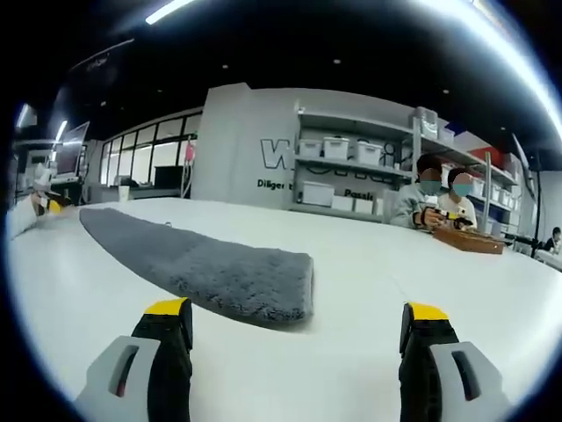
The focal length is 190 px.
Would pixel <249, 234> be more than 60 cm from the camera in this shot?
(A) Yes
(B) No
(B) No
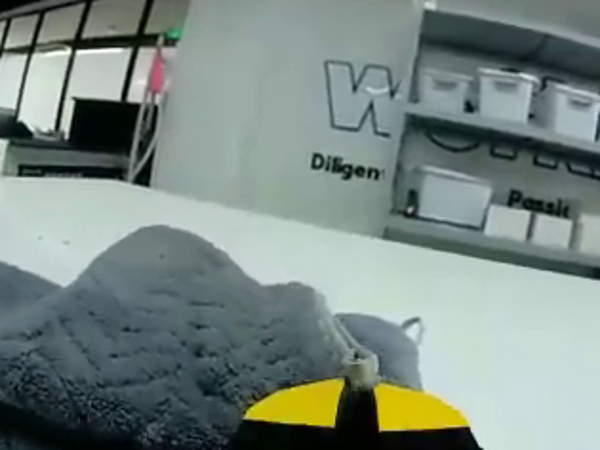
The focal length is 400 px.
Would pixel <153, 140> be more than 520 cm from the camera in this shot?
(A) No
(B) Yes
(A) No
